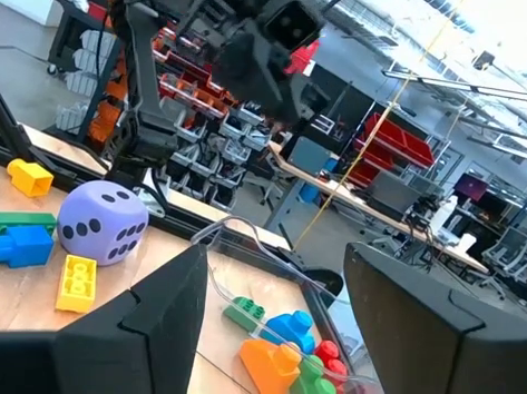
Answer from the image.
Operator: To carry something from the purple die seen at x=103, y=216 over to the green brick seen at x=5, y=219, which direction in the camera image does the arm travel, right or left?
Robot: Left
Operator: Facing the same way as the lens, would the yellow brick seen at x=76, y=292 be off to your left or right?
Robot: Left
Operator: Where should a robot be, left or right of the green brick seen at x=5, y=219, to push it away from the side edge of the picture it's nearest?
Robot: Left
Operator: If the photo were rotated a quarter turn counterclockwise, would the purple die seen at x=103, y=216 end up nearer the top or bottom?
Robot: Bottom
